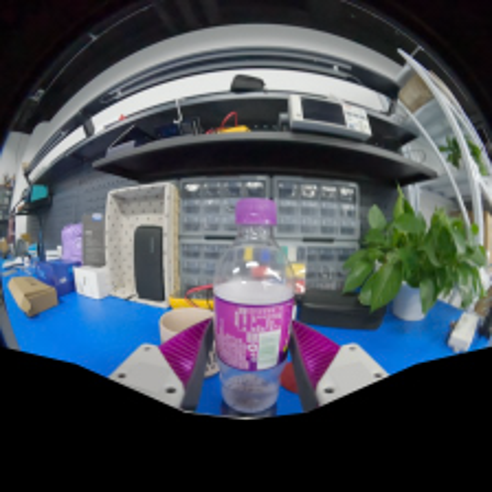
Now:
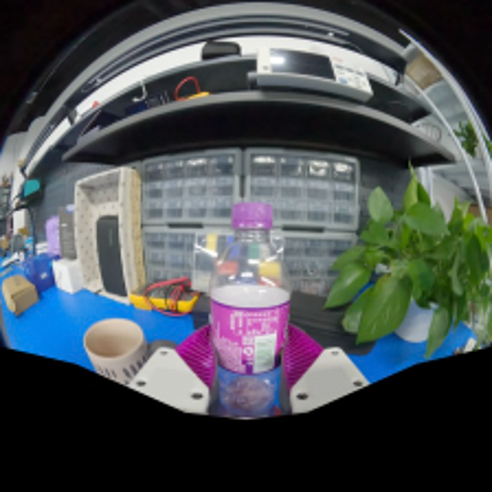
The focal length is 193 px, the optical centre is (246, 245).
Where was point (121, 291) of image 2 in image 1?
[160, 295]
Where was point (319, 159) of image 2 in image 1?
[329, 185]
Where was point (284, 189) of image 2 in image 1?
[303, 209]
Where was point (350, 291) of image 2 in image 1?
[360, 279]
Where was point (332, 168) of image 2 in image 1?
[339, 191]
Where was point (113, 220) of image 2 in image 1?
[156, 229]
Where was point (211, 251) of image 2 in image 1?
hidden
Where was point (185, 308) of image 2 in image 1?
hidden
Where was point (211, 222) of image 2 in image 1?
hidden
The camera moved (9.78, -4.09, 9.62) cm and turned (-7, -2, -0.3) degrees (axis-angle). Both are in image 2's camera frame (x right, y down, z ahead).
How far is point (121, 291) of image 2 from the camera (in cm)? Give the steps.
Match in image 1: (160, 295)
Lens distortion: too large to triangulate
Depth by eye ~ 42.5 cm
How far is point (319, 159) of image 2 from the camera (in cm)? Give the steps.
Match in image 1: (329, 185)
Lens distortion: too large to triangulate
Depth by eye ~ 38.8 cm
